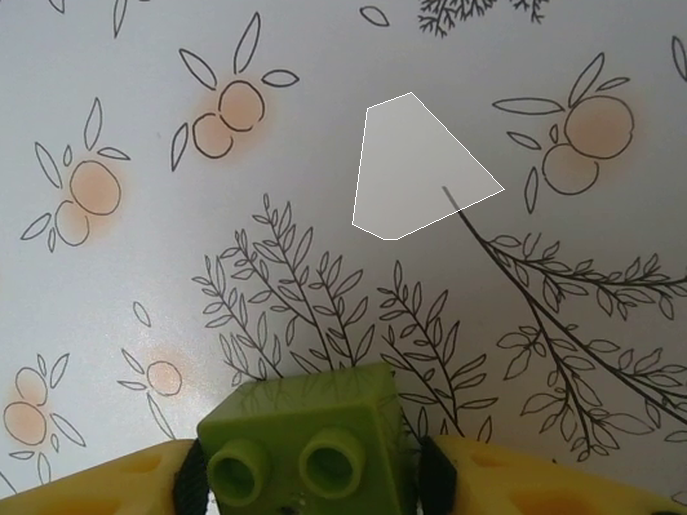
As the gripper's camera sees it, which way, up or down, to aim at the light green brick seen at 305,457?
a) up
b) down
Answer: a)
